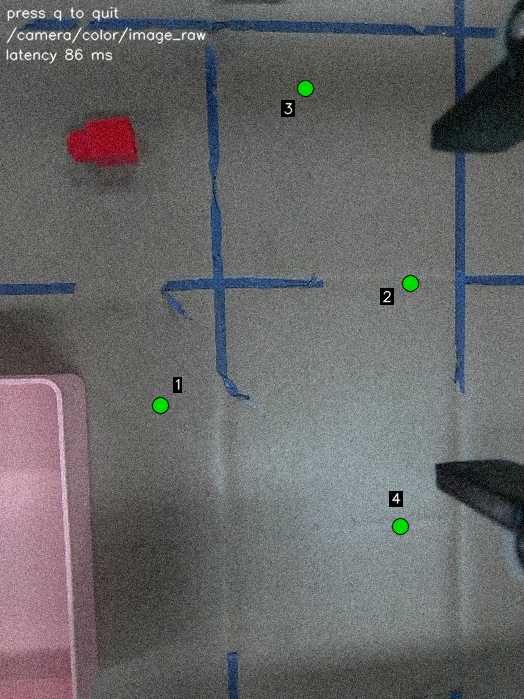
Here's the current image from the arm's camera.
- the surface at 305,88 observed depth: 18.9 in
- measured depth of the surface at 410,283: 19.8 in
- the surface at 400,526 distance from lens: 20.5 in
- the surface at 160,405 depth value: 19.3 in
